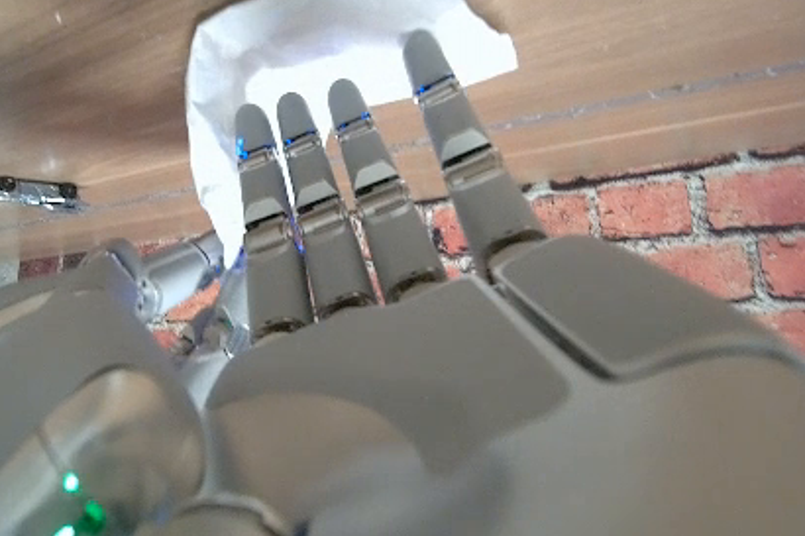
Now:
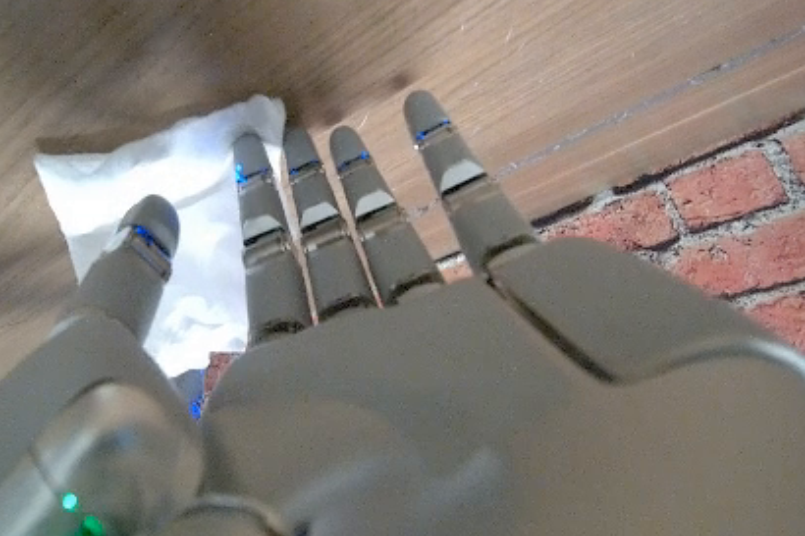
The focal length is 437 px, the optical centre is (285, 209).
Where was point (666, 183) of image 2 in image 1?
[598, 190]
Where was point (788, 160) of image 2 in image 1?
[704, 197]
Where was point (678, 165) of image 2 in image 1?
[613, 177]
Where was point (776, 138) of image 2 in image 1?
[702, 174]
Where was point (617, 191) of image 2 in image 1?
[553, 186]
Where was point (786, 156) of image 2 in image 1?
[704, 193]
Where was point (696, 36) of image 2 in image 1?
[669, 46]
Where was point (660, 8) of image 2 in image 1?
[646, 2]
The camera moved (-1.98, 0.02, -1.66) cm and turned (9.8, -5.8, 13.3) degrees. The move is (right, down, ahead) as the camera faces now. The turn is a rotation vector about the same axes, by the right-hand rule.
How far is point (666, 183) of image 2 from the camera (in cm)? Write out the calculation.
Same point in image 1: (598, 190)
Lens distortion: small
With the camera's turn undone = (598, 190) rotated by (-9.8, 5.8, -13.3) degrees = (662, 183)
Shift in x = 662 - 666 = -4 px, too small to triangulate
Depth ≈ 50.0 cm
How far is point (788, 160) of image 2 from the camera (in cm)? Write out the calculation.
Same point in image 1: (704, 197)
Lens distortion: small
With the camera's turn undone = (704, 197) rotated by (-9.8, 5.8, -13.3) degrees = (786, 162)
Shift in x = 786 - 788 = -2 px, too small to triangulate
Depth ≈ 45.6 cm
